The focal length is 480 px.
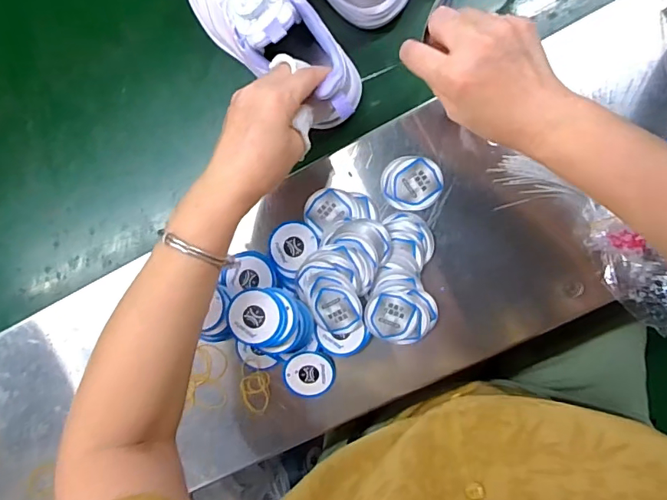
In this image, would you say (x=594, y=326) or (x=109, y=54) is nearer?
(x=109, y=54)

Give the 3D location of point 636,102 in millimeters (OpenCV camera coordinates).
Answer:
(266, -129, 417)

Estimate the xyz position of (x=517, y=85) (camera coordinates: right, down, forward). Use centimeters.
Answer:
(12.4, -11.1, 32.1)

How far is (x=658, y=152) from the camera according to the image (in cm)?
31.0

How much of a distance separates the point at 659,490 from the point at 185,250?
326mm

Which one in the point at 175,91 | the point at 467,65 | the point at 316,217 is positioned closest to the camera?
the point at 467,65

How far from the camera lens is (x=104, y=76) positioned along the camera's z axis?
1.649 feet

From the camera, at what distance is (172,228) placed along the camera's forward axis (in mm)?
350

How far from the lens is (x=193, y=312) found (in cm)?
35.1

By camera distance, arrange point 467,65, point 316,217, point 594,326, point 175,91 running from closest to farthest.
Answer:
point 467,65 → point 316,217 → point 175,91 → point 594,326

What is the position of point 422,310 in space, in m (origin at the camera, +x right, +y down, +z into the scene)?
(0.081, 0.056, 0.434)

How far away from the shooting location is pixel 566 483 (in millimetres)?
300

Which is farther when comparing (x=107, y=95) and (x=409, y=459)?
(x=107, y=95)

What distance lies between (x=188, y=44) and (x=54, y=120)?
16.6 centimetres

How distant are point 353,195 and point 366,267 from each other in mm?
69

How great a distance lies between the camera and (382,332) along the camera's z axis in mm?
441

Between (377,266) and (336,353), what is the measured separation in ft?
0.301

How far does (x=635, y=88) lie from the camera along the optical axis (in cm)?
41.6

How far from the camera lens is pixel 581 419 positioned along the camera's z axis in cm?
32.6

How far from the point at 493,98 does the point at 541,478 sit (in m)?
0.254

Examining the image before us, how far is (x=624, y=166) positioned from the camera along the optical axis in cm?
31.1

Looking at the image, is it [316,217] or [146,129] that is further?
[146,129]

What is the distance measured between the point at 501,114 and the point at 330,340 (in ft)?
0.803
